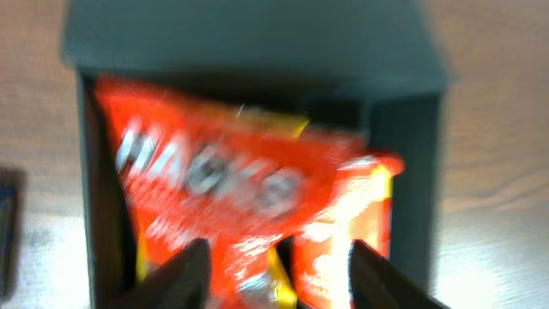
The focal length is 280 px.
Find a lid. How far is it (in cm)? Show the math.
Location: (352, 43)
Opposite edges: (63, 49), (435, 49)
Size in pixels = 435 - 63 = 372 px
Physical size ≈ 19.1 cm
Distance = focal length * physical size / size in pixels = 280 * 19.1 / 372 = 14.4 cm
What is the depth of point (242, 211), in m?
0.159
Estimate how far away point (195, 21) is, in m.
0.127
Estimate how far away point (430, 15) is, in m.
0.254
